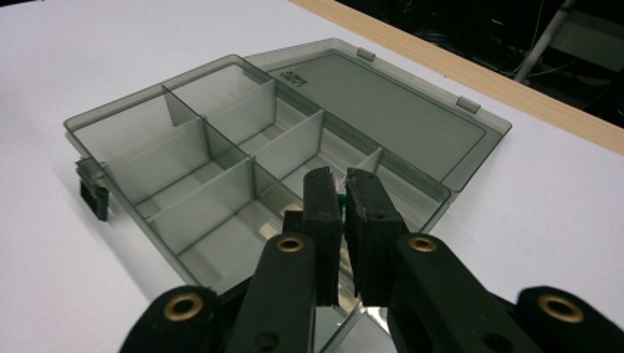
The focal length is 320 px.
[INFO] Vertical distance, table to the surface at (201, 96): 26 mm
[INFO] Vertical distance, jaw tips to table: 88 mm
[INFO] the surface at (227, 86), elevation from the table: 23 mm
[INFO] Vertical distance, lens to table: 176 mm
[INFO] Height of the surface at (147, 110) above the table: 28 mm
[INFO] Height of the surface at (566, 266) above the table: 0 mm
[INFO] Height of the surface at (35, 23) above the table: 0 mm
